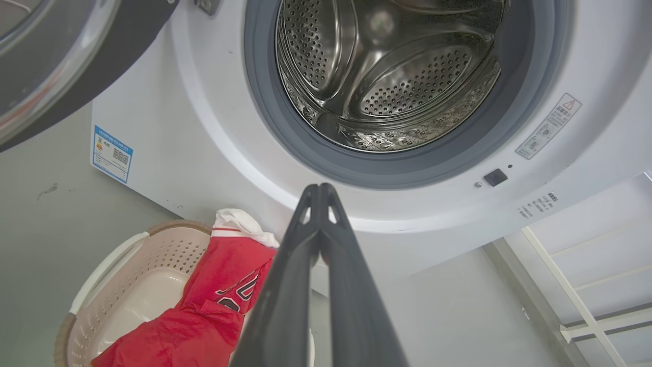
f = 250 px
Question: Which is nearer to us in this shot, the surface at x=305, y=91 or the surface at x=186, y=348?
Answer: The surface at x=186, y=348.

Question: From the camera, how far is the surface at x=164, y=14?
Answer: 8.8 in.

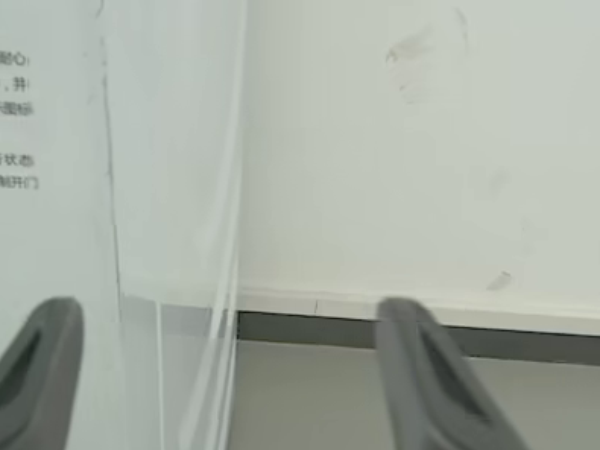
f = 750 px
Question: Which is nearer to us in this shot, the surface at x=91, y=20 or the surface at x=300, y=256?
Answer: The surface at x=91, y=20.

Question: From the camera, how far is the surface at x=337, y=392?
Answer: 34.1 in.

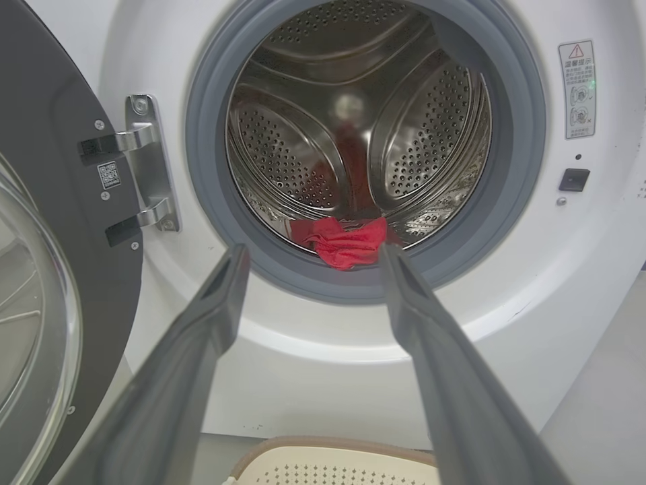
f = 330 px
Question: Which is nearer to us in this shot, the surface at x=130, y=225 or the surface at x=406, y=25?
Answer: The surface at x=130, y=225.

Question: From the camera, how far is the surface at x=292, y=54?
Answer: 23.5 in.

